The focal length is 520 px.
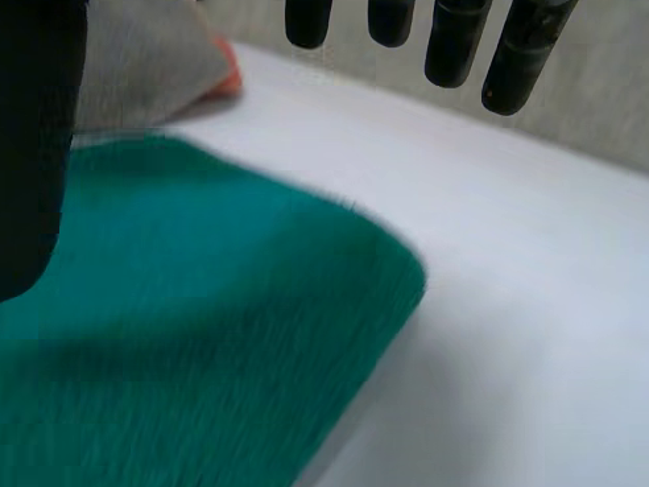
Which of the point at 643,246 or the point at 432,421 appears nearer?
the point at 432,421

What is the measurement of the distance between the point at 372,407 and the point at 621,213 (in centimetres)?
34.6

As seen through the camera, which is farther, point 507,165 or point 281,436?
point 507,165

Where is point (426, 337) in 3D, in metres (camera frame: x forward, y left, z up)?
(0.245, -0.047, -0.043)

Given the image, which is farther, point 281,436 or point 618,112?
point 618,112

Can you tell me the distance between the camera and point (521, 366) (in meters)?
0.24

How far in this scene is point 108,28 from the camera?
382mm

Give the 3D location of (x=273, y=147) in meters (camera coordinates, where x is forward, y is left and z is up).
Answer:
(0.429, 0.042, 0.080)

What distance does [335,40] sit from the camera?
74.4 centimetres

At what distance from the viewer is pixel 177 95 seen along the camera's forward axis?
0.44m

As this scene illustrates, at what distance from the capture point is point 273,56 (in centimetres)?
80.0

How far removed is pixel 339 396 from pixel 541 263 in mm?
192

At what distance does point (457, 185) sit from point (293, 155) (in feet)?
0.44

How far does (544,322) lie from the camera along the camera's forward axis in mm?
275

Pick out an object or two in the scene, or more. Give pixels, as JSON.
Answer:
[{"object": "cloth", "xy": [135, 367]}]

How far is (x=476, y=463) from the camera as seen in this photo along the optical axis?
18.9cm

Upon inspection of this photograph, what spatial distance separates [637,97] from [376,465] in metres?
0.53

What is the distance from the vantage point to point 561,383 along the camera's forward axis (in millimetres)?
237
